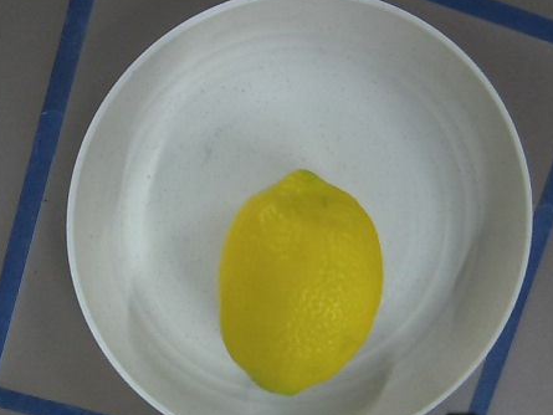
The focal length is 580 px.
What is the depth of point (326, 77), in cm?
25.7
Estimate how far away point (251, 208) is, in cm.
22.5
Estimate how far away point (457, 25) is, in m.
0.261
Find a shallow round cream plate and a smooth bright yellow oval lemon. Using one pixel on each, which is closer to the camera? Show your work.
Shallow round cream plate: pixel (146, 133), depth ~ 25.3 cm
Smooth bright yellow oval lemon: pixel (302, 282), depth ~ 20.7 cm
Compare the depths: 20.7 < 25.3
Closer: smooth bright yellow oval lemon
